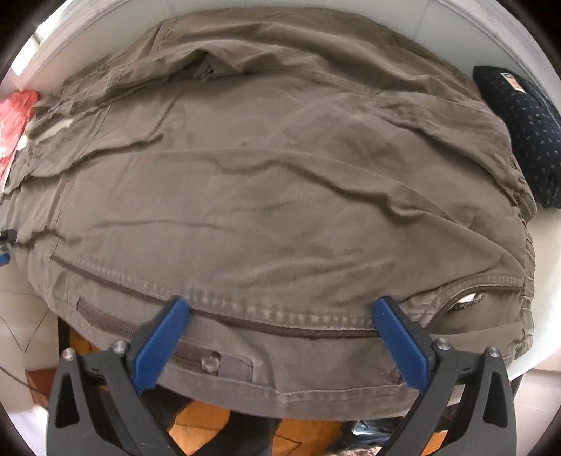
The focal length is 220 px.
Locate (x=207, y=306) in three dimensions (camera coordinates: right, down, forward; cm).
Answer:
(-3.7, 3.4, 10.0)

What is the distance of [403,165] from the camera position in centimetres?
11.0

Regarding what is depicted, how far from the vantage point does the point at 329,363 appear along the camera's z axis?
9.4 centimetres

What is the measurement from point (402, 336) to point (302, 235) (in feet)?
0.213

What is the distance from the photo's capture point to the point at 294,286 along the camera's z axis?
10.1 centimetres

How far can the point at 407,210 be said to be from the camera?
0.102 metres

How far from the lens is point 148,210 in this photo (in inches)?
4.49

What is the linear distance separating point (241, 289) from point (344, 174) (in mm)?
78

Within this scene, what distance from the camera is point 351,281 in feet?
0.326

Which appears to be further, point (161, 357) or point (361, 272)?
point (361, 272)

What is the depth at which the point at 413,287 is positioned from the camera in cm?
9.6

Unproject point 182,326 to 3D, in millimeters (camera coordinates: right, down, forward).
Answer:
(-48, 43, 92)

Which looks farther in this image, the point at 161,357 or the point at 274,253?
the point at 274,253

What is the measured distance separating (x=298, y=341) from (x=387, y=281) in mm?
54

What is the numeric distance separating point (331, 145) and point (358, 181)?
2.7 cm

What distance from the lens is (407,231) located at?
103mm
